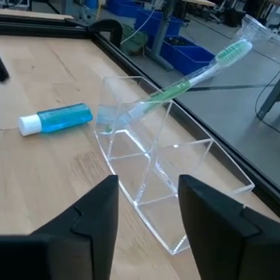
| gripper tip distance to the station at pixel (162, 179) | 191 millimeters |
